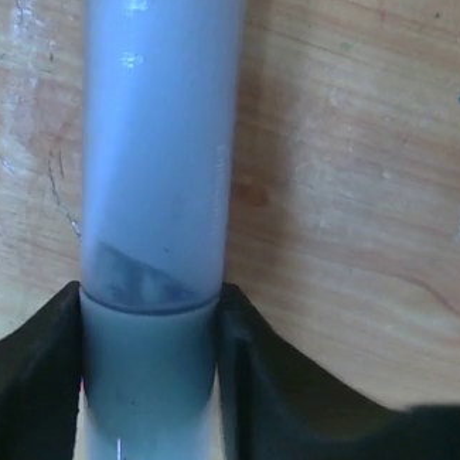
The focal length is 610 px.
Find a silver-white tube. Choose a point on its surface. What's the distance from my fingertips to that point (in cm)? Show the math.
Where the fingertips would meet: at (153, 300), depth ≈ 14.9 cm
Silver-white tube: at (157, 125), depth ≈ 11.0 cm
Ahead = object depth − fingertip depth = 11.0 − 14.9 = -3.9 cm
Right of the fingertips ≈ 0.2 cm
Down from the fingertips ≈ -3.7 cm
Straight-line distance = √(ahead² + right² + down²) = √((-3.9)² + 0.2² + (-3.7)²) = 5.4 cm
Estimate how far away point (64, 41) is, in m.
0.137
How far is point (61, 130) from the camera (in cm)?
14.3
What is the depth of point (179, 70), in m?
0.108
